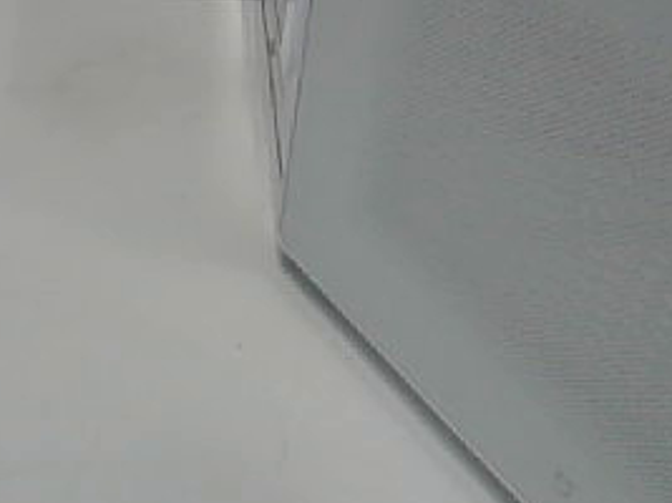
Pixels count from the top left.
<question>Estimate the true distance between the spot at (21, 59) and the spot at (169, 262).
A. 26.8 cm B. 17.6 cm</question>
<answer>B. 17.6 cm</answer>
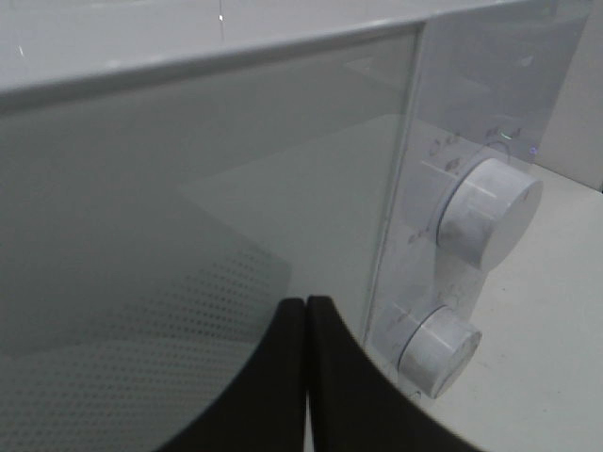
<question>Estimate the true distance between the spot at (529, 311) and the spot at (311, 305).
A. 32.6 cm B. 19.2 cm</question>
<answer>A. 32.6 cm</answer>
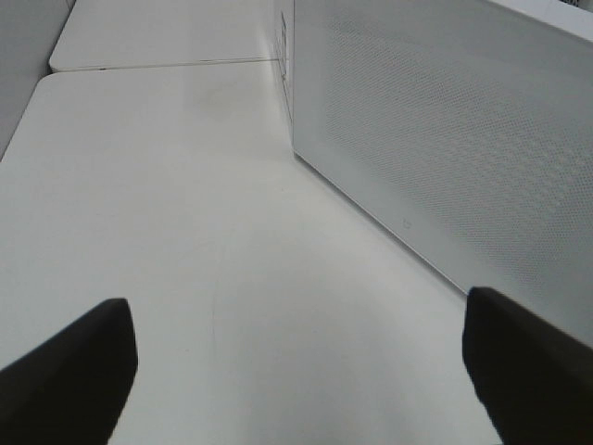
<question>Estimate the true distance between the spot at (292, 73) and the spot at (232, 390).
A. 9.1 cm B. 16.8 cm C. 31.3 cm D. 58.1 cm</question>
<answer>C. 31.3 cm</answer>
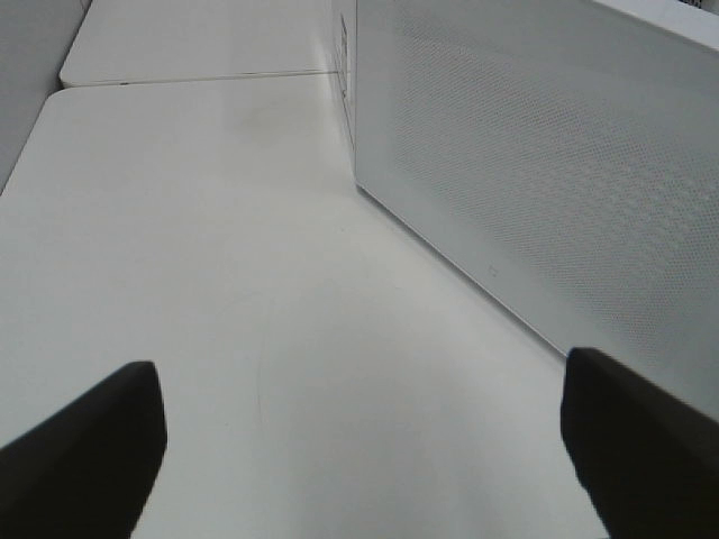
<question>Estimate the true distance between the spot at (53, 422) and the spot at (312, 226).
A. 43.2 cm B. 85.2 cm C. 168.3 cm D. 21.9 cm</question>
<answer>A. 43.2 cm</answer>
